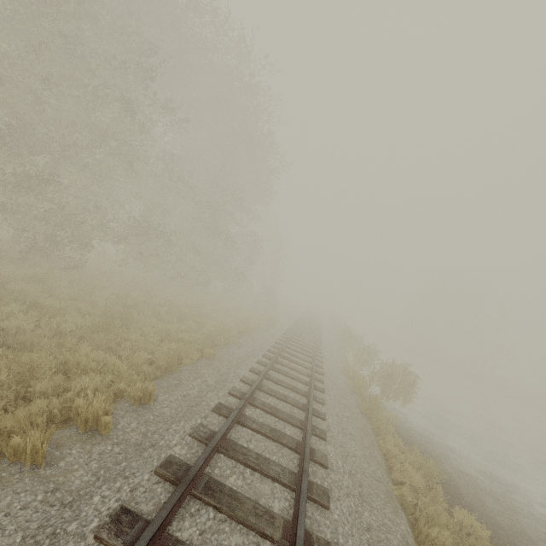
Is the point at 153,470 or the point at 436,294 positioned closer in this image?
the point at 153,470

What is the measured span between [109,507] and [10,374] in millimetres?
3331

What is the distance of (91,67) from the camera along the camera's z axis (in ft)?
33.0

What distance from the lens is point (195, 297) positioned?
18.4 metres

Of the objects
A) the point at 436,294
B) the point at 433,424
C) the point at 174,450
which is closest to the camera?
the point at 174,450

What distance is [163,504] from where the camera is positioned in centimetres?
330

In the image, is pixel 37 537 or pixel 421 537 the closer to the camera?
pixel 37 537

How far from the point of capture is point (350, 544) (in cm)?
377

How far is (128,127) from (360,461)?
13987 mm

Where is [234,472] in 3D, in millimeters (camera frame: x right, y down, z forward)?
(-601, 3084, 4227)

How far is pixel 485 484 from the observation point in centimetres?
879

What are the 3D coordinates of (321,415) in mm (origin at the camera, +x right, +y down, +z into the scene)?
(1281, 3774, 7254)

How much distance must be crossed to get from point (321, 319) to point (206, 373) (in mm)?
29103

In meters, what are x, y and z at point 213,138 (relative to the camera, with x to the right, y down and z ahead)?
(-4.32, -9.79, 19.89)

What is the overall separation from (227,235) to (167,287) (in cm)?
552

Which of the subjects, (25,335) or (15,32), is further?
(15,32)

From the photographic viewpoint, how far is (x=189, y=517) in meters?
3.27

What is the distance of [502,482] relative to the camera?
31.1 feet

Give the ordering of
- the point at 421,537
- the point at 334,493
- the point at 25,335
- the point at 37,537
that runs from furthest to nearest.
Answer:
the point at 25,335
the point at 421,537
the point at 334,493
the point at 37,537

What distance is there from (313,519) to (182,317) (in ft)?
32.7

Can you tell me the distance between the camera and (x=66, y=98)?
10.7m

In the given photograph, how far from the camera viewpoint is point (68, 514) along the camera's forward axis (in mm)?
2887
